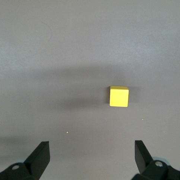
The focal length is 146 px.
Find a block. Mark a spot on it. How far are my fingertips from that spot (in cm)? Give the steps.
Where the fingertips would meet: pixel (92, 143), depth ≈ 16.4 cm
Block: pixel (119, 96), depth ≈ 39.9 cm
Ahead = object depth - fingertip depth = 39.9 - 16.4 = 23.5 cm
Right of the fingertips ≈ 5.8 cm
Down from the fingertips ≈ -4.3 cm
Total distance = sqrt(ahead^2 + right^2 + down^2) = sqrt(23.5^2 + 5.8^2 + (-4.3)^2) = 24.6 cm
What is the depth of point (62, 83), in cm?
44.8
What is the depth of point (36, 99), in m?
0.46
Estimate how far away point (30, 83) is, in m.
0.45
